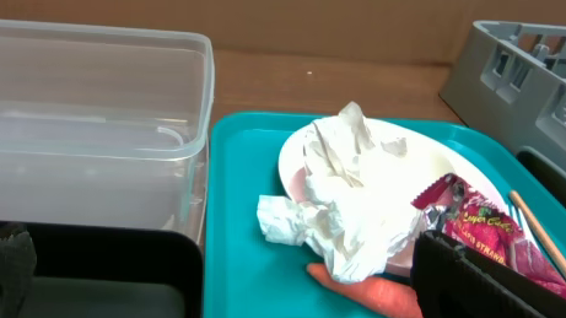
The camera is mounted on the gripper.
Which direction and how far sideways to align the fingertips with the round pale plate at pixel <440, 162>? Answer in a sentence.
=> Relative to the jaws, the side-to-side position of the round pale plate at pixel <440, 162> is 0.203 m to the right.
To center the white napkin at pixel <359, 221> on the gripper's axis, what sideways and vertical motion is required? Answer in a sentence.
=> The in-plane displacement from the gripper axis to the white napkin at pixel <359, 221> amounts to 0.083 m to the right and 0.099 m down.
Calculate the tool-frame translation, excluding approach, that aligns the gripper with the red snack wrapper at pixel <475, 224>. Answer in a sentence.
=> The in-plane displacement from the gripper axis to the red snack wrapper at pixel <475, 224> amounts to 0.147 m to the right and 0.091 m down.
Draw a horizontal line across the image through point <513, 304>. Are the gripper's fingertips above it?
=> Yes.
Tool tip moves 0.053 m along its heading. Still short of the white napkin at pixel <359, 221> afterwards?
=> Yes
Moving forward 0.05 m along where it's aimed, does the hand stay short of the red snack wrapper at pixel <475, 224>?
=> Yes
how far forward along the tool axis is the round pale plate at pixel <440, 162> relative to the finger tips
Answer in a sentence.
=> The approach-axis offset between the TCP and the round pale plate at pixel <440, 162> is 0.241 m.
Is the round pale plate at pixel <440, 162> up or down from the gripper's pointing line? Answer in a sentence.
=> For pointing at the round pale plate at pixel <440, 162>, the required vertical shift in the end effector's frame is down.
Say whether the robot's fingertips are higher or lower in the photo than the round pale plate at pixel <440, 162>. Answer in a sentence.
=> In the photo, the robot's fingertips appear lower than the round pale plate at pixel <440, 162>.
